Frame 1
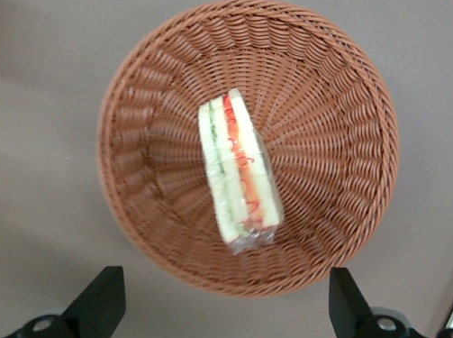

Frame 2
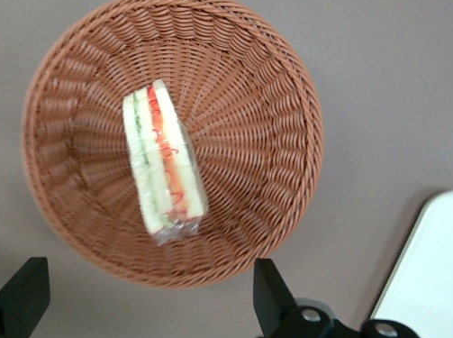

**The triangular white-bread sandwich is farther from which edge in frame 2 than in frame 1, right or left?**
Right.

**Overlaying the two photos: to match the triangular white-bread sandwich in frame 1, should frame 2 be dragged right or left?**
Right.

